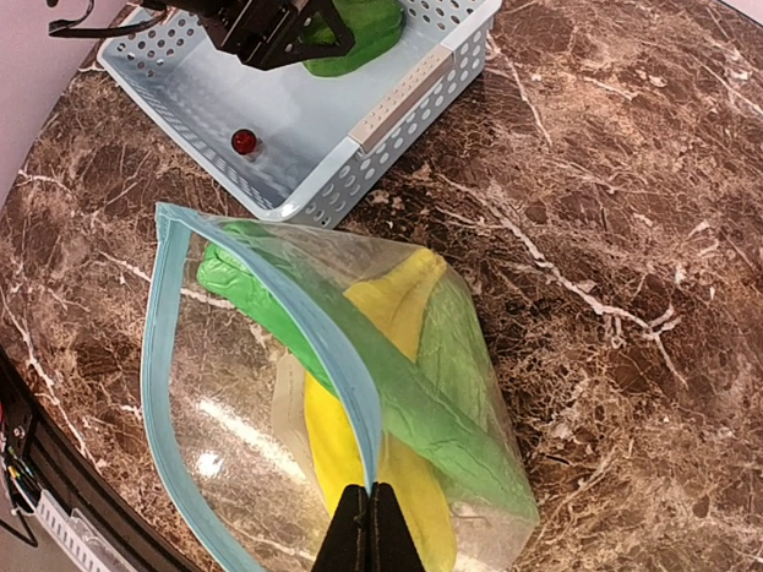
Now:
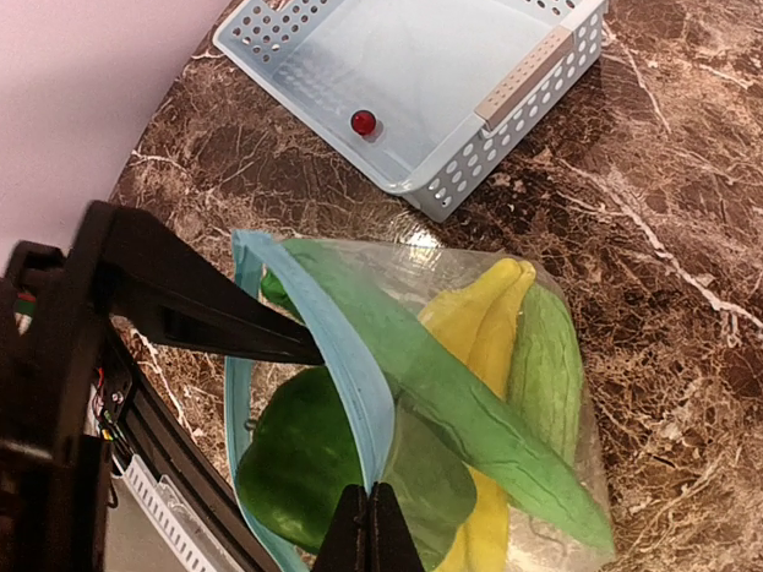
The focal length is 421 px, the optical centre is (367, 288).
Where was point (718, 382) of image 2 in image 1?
[604, 382]
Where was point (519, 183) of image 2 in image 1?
[398, 199]
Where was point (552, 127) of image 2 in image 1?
[432, 143]
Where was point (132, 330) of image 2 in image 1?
[27, 360]
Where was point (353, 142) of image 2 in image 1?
[234, 163]
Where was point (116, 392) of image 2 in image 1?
[18, 427]
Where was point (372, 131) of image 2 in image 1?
[253, 150]
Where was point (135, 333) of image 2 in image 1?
[30, 364]
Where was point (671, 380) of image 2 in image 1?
[557, 383]
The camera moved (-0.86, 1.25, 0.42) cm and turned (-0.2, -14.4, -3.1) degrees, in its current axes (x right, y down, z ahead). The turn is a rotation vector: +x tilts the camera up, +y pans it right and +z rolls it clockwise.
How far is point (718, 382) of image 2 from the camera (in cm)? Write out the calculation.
In image 1: (604, 382)
Lens distortion: too large to triangulate
Depth ~ 18.9 cm
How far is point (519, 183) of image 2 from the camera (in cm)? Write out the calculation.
In image 1: (398, 199)
Lens distortion: too large to triangulate
Depth ~ 27.0 cm
